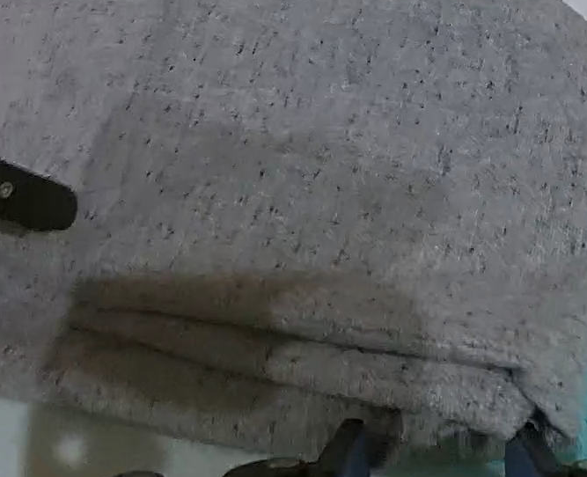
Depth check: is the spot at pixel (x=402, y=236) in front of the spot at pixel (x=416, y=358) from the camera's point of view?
no

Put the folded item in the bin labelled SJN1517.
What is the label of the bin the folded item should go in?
SJN1517

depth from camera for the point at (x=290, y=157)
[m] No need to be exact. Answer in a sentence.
The point at (x=290, y=157) has a depth from the camera of 0.18 m.

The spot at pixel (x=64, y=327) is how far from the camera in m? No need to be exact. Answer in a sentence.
The distance from the camera to the spot at pixel (x=64, y=327) is 0.18 m.

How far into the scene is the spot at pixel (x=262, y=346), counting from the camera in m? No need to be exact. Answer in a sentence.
The photo places the spot at pixel (x=262, y=346) at a depth of 0.16 m.

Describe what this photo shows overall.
A grey, dark-flecked piece of fabric fills most of the view, with folds or layers along its lower edge. Dark parts that look like a gripper reach in from the bottom, and a black rounded piece with a small screw-like spot pokes in from the left. A pale surface shows beneath the fabric at the bottom, with a bluish-green tint toward the right.

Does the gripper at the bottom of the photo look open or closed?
It looks open.

